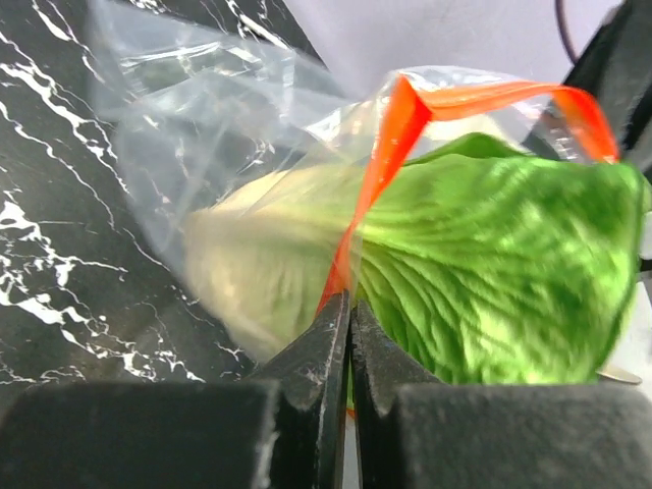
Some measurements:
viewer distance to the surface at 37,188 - 34.4 cm
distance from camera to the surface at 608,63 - 18.6 cm
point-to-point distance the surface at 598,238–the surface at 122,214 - 36.4 cm
